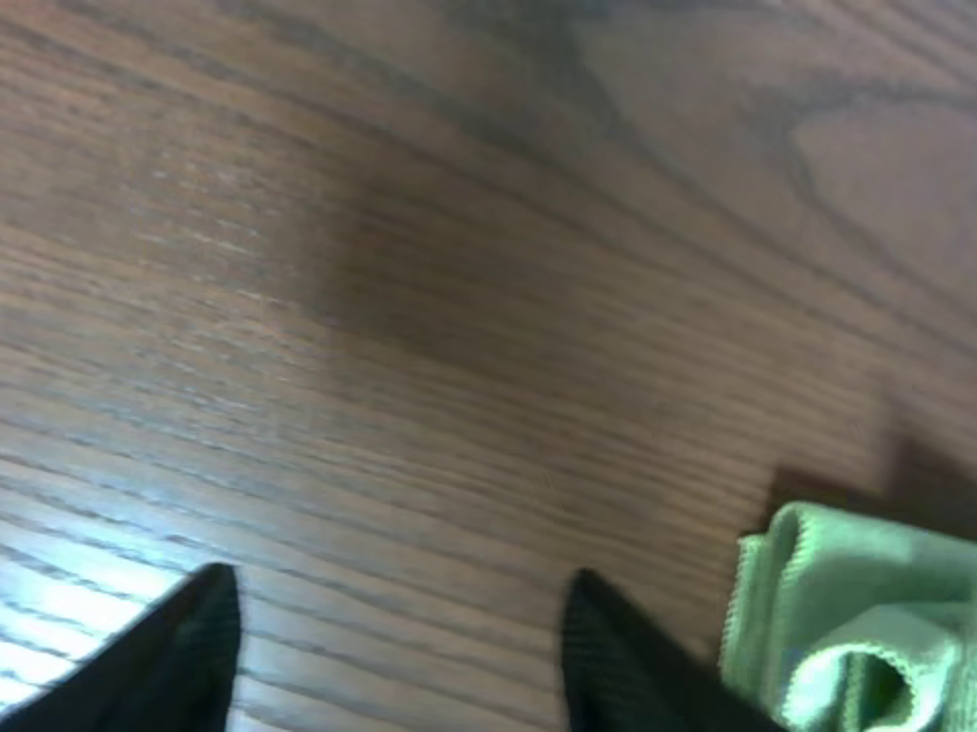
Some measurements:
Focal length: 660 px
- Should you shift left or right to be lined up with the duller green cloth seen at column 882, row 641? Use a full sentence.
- To center on the duller green cloth, the arm must translate right.
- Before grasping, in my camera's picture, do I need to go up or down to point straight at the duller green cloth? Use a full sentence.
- To face the duller green cloth head-on, the arm should shift in its camera frame down.
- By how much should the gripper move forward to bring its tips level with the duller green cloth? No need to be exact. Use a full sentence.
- Only counting the approach direction, the duller green cloth is forward of the fingertip plane by 6 cm.
